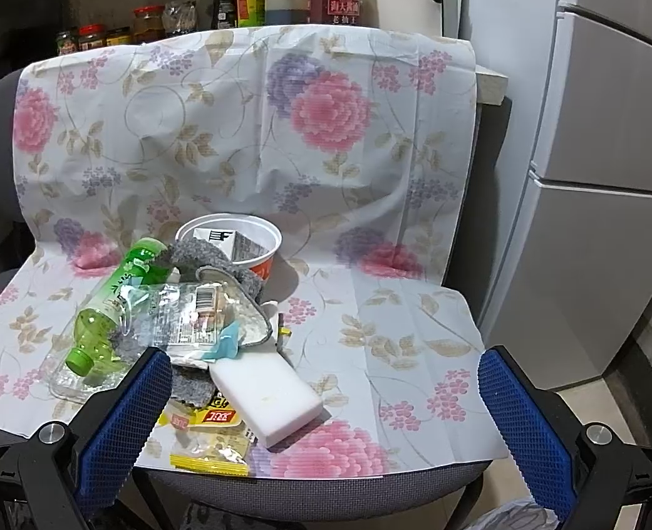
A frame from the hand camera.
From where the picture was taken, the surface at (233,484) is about 31 cm away.
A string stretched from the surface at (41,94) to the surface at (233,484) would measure 64 cm.
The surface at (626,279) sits 66 cm from the camera.
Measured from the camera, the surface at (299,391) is 36 cm away.
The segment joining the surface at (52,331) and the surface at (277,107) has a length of 46 cm.
